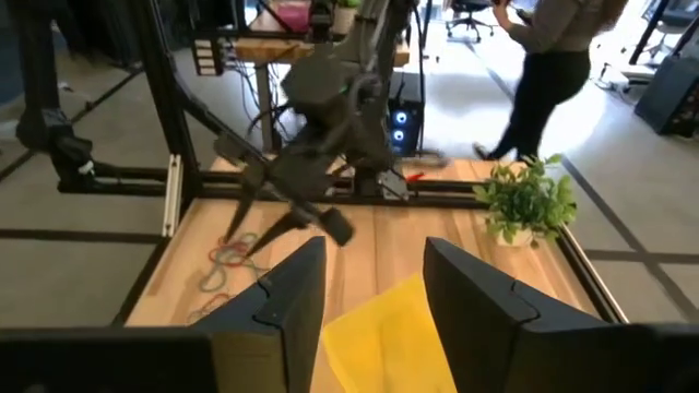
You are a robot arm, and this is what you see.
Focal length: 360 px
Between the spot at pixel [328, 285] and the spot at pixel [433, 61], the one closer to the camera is the spot at pixel [328, 285].
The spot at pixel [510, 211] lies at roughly 61 centimetres from the camera.
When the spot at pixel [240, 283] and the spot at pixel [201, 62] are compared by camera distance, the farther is the spot at pixel [201, 62].
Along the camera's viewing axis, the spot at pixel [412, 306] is 55 centimetres out.
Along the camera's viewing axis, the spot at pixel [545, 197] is 58 centimetres out.
